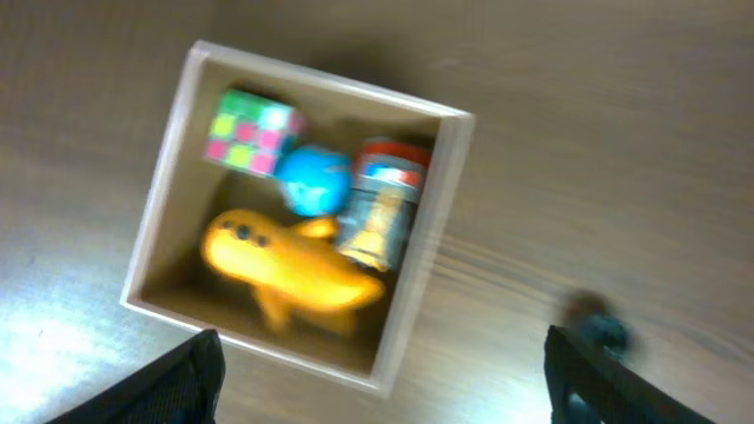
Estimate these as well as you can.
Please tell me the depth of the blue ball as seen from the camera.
292 mm

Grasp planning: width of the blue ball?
54 mm

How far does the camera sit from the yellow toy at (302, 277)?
284 mm

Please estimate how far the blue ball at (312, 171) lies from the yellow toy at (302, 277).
80 mm

